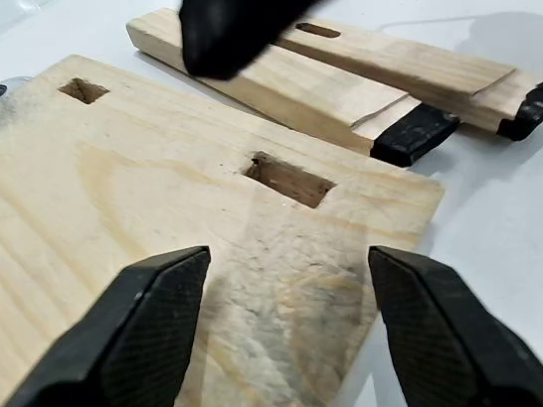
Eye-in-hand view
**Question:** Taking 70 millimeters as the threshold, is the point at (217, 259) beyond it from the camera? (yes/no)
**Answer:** Yes

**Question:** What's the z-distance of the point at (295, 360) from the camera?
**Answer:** 8.4 centimeters

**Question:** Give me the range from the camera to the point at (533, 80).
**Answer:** 15.8 centimeters

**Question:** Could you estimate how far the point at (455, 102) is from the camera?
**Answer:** 16.2 centimeters

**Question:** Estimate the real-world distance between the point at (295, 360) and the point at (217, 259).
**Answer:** 4.4 centimeters

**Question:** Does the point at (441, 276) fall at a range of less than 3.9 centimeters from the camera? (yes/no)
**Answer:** No

